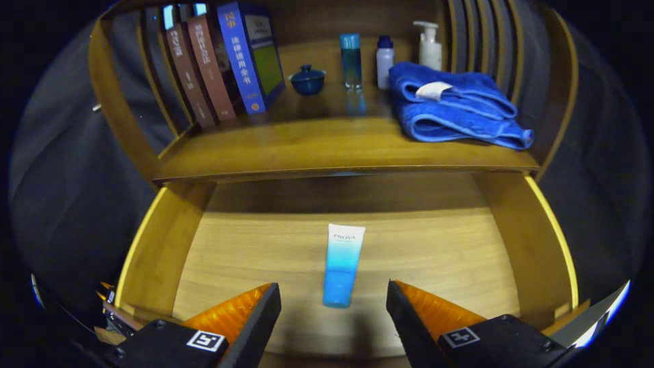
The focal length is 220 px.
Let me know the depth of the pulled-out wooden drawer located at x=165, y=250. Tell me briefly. 0.241 meters, roughly.
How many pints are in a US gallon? Eight pints
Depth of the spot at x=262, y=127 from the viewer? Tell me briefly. Maybe 0.313 meters.
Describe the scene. A gripper with orange and black fingers reaches toward an open wooden drawer with a blue-and-white tube lying in it. On the wooden shelf above are books, a small dark blue lidded pot, some bottles and folded towels. Dark fabric surrounds the furniture.
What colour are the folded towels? The folded towels are blue.
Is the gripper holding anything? No, the gripper's jaws are open and empty.
